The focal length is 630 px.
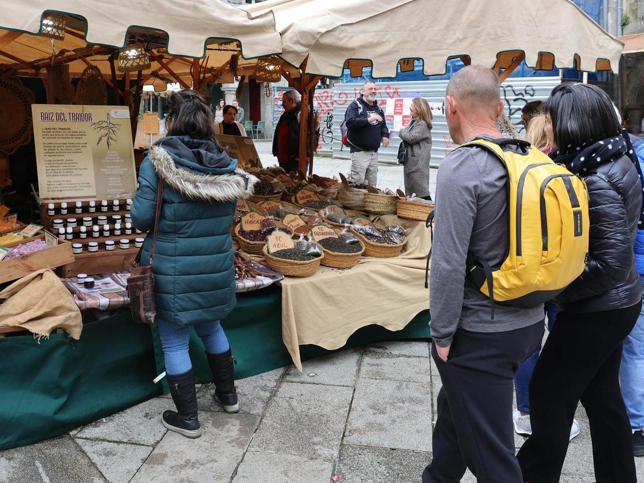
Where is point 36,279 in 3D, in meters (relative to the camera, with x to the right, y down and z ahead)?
(-1.52, 0.20, 3.26)

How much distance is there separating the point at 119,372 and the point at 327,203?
9.43 ft

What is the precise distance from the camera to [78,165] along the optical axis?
4.25 metres

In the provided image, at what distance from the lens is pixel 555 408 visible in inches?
97.8

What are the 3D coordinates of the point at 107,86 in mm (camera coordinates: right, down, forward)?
(-2209, -1590, 6285)

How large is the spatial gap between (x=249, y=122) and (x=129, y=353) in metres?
26.0

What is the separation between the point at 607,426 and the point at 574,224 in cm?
112

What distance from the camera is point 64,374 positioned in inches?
125

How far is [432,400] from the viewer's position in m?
3.85

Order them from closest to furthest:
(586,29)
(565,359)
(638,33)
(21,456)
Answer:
1. (565,359)
2. (21,456)
3. (586,29)
4. (638,33)

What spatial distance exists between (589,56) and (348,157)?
16.1 meters

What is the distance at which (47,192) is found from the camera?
4.05 m

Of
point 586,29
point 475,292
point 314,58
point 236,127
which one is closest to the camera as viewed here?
point 475,292

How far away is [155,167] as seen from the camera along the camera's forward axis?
2960mm

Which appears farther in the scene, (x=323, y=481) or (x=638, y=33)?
(x=638, y=33)

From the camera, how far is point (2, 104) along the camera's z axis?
5.05m

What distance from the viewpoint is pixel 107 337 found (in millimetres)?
3372

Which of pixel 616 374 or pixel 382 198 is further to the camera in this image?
pixel 382 198

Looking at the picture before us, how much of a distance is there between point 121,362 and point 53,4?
75.0 inches

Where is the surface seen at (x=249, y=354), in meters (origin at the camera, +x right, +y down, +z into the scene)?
(-0.47, 0.72, 4.04)

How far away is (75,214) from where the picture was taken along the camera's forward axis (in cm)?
407

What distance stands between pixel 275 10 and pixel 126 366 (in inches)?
116

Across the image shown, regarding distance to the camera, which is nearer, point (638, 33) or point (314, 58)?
point (314, 58)
